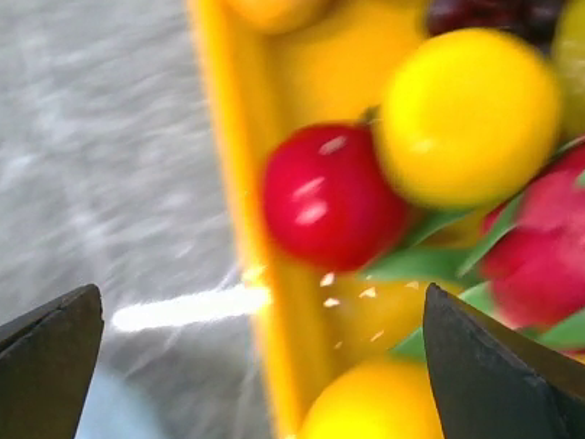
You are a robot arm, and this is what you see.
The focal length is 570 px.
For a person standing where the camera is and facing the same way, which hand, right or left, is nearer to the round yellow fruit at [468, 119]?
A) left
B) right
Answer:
B
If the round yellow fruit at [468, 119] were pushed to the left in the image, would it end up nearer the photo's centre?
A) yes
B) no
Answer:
A
